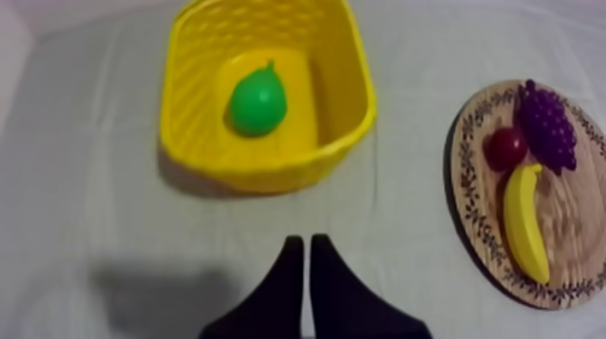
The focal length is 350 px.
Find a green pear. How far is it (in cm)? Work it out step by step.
Location: (256, 98)
Edges: (246, 77), (268, 133)
Apparent span = √((268 - 246)² + (133 - 77)²) = 60 px
True span ≈ 6.8 cm
Depth = focal length · true span / apparent span = 350 · 6.8 / 60 = 39.7 cm
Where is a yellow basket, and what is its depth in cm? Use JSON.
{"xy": [270, 171], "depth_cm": 27.6}
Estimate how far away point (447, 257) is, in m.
0.355
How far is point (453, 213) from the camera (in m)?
0.374
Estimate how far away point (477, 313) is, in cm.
32.9
